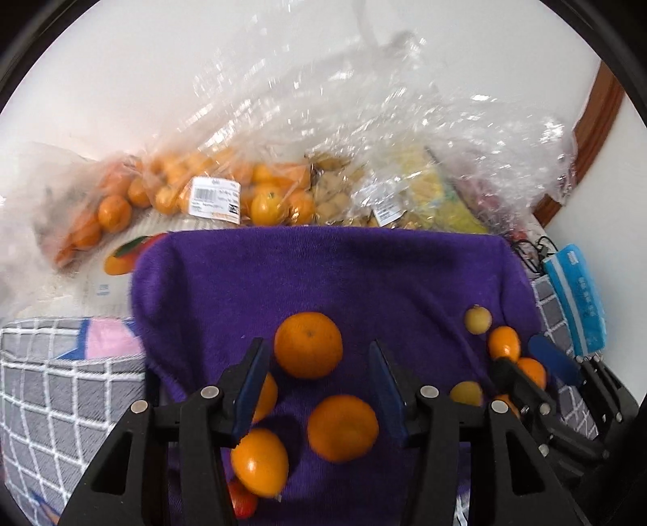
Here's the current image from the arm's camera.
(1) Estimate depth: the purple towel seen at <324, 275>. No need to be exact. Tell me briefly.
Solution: 20 centimetres, roughly.
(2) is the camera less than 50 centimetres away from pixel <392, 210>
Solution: yes
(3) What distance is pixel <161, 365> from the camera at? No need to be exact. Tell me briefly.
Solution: Estimated at 12 centimetres.
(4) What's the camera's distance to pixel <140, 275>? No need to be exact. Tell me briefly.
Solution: Roughly 14 centimetres from the viewpoint.
